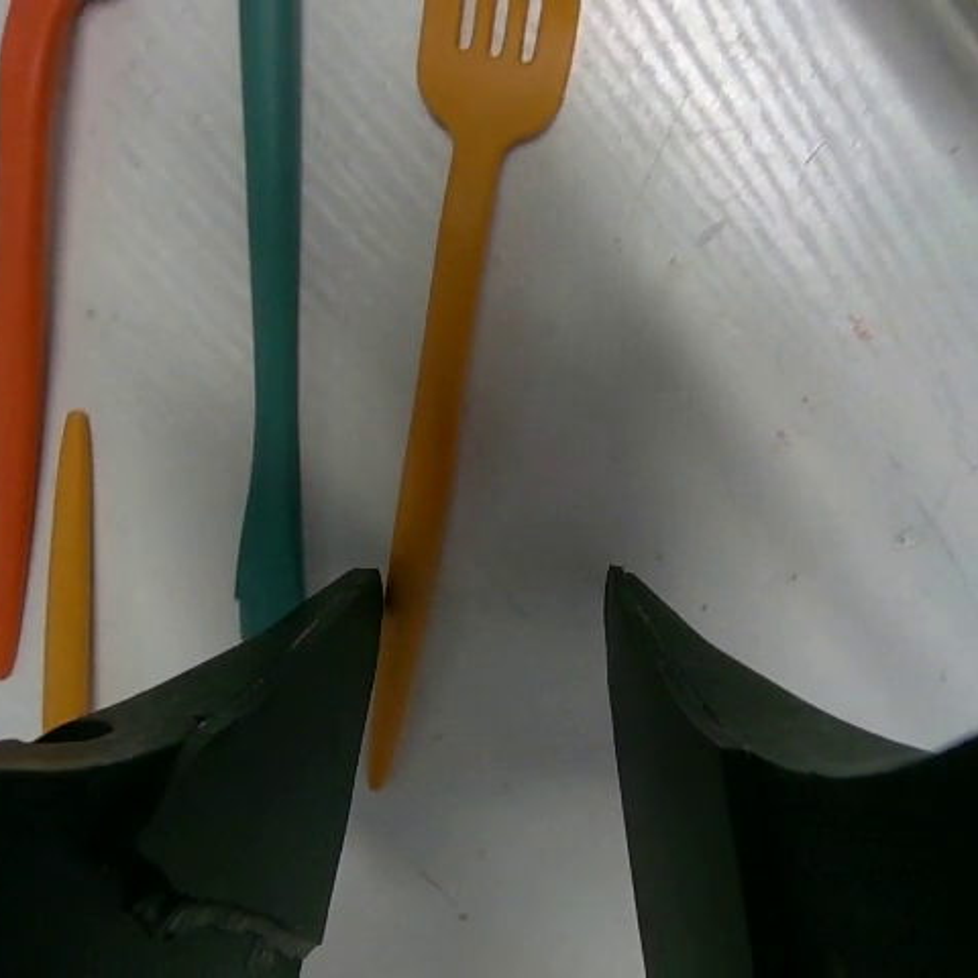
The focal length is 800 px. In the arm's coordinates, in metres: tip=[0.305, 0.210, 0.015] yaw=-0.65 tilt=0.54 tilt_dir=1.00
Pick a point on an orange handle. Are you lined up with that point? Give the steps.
Orange handle: pixel (475, 164)
Going straight down, the gripper lands at: (492, 579)
Error right in the image ≈ -0.002 m
Error up in the image ≈ 0.074 m
Image right, in the arm's axes = (cos(yaw), sin(yaw)) = (cos(-0.65), sin(-0.65)) = (0.796, -0.605)
Image up, in the arm's axes = (-sin(yaw), cos(yaw)) = (0.605, 0.796)
Move = error right · image right + error up · image up = -0.002 · (0.796, -0.605) + 0.074 · (0.605, 0.796) = (0.043, 0.060) m
Target = tip + move = (0.305, 0.210) + (0.043, 0.060) = (0.348, 0.270) m
Length of the move = √(0.043² + 0.060²) = 0.074 m
Lined up (within 0.02 m)? 0.074 ≥ 0.02, so no
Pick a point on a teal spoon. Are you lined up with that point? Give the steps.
Teal spoon: pixel (272, 579)
Going straight down, the gripper lands at: (492, 579)
Error right in the image ≈ -0.043 m
Error up in the image ≈ -0.001 m
Image right, in the arm's axes = (cos(yaw), sin(yaw)) = (cos(-0.65), sin(-0.65)) = (0.796, -0.605)
Image up, in the arm's axes = (-sin(yaw), cos(yaw)) = (0.605, 0.796)
Move = error right · image right + error up · image up = -0.043 · (0.796, -0.605) + (-0.001) · (0.605, 0.796) = (-0.035, 0.025) m
Target = tip + move = (0.305, 0.210) + (-0.035, 0.025) = (0.270, 0.235) m
Length of the move = √((-0.035)² + 0.025²) = 0.043 m
Lined up (within 0.02 m)? 0.043 ≥ 0.02, so no
